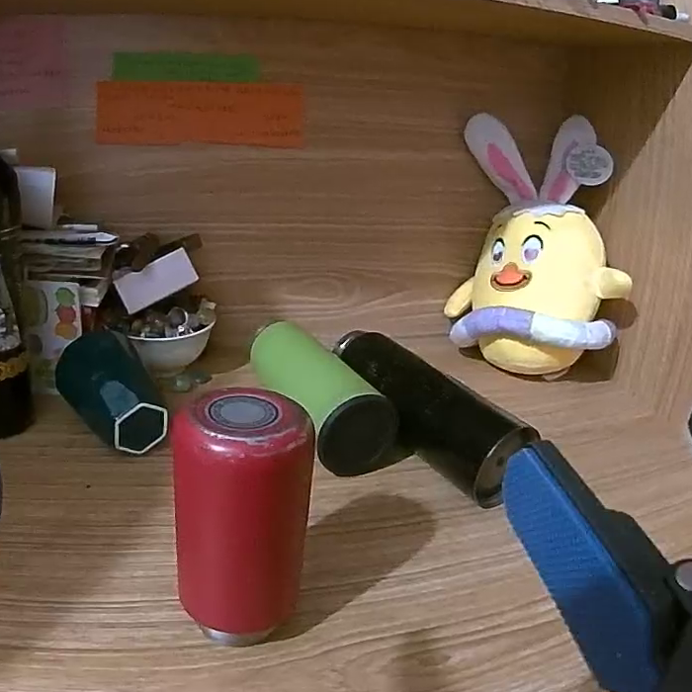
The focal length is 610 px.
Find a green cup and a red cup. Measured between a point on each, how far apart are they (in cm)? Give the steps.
Green cup: at (355, 418), depth ≈ 41.5 cm
Red cup: at (240, 445), depth ≈ 23.2 cm
Offset in the image plane ≈ 8.3 cm
Depth offset = 41.5 - 23.2 = 18.3 cm
Total distance = sqrt(offset in the image plane^2 + depth offset^2) = sqrt(8.3^2 + 18.3^2) = 20.1 cm
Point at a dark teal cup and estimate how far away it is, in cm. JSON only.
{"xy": [103, 378], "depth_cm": 44.6}
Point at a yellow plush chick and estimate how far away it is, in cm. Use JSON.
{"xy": [537, 289], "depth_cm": 54.8}
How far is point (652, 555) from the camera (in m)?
0.07
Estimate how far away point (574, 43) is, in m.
0.57
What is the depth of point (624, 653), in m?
0.06
